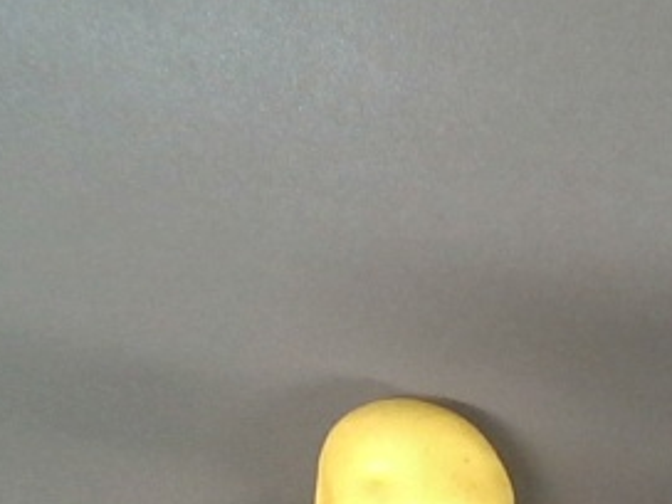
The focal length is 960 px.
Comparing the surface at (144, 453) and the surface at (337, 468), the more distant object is the surface at (144, 453).
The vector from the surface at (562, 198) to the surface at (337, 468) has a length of 9.4 cm.
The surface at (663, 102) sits 25.1 cm from the camera.
